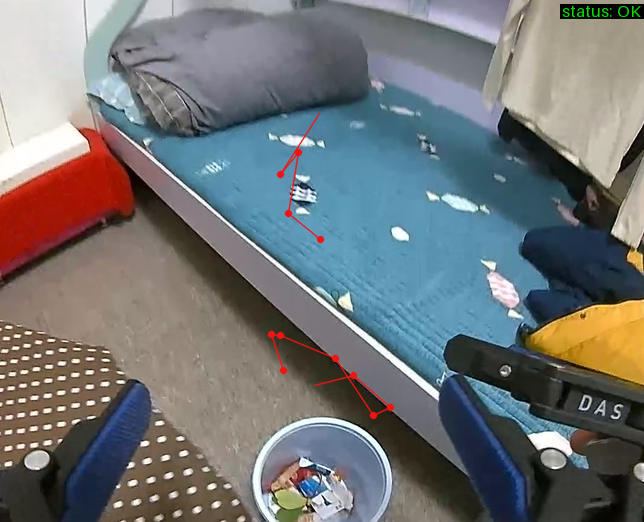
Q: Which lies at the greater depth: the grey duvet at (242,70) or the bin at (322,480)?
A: The grey duvet.
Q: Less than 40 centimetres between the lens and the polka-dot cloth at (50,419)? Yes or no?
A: Yes.
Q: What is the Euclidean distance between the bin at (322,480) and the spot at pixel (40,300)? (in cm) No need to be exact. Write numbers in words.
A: One hundred ten centimetres.
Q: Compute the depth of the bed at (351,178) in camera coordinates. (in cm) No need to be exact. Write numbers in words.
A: Ninety-five centimetres.
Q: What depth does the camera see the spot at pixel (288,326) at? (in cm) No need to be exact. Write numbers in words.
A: One hundred eleven centimetres.
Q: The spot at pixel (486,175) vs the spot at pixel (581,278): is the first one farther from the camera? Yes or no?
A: Yes.
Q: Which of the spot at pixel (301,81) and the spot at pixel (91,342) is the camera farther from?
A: The spot at pixel (301,81).
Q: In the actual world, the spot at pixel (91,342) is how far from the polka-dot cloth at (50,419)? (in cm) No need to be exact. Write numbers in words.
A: Ninety-five centimetres.
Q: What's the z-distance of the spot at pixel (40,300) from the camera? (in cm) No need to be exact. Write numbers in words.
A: One hundred three centimetres.
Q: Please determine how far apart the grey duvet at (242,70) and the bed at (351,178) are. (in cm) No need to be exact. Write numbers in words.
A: Fifty centimetres.
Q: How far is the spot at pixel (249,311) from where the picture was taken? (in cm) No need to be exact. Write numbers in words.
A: One hundred thirteen centimetres.
